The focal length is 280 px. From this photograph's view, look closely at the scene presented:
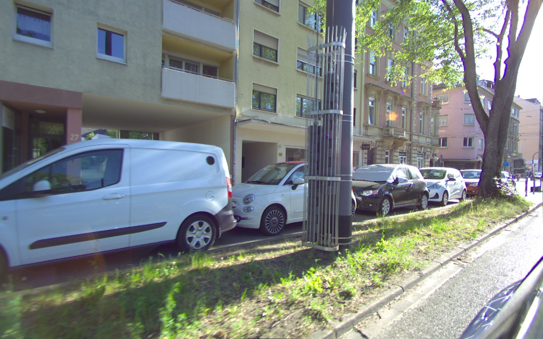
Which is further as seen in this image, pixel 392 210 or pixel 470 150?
pixel 470 150

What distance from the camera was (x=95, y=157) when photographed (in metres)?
3.52

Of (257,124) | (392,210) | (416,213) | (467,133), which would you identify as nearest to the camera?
(416,213)

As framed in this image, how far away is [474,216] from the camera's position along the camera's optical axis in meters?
7.81

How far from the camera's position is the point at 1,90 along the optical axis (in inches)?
344

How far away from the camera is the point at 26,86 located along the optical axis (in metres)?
9.15

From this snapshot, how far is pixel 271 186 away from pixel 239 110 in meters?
9.49

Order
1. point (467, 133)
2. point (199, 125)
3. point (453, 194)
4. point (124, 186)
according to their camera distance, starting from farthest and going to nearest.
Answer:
point (467, 133)
point (199, 125)
point (453, 194)
point (124, 186)

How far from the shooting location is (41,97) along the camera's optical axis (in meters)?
9.39

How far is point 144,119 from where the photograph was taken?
1725cm

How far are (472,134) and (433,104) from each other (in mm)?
15312

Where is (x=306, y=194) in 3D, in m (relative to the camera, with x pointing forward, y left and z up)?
(4.15, -0.57, -0.40)

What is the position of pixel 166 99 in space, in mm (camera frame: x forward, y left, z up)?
(11992, 4350, 2746)

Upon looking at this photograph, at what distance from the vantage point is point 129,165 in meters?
3.81

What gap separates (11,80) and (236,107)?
836 centimetres

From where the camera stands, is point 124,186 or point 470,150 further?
point 470,150

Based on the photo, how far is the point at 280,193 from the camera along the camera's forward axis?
5.71m

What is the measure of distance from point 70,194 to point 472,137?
5323 cm

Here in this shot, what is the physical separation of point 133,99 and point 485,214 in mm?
12881

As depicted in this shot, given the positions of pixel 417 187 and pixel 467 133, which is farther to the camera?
pixel 467 133

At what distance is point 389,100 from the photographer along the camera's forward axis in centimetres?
2378

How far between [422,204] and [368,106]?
1383 cm

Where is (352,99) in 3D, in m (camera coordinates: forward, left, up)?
(4.43, -1.34, 1.02)
